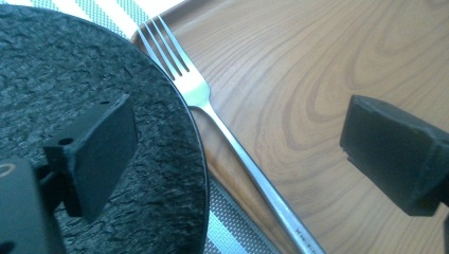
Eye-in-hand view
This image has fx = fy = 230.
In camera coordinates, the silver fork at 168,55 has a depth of 6 inches.
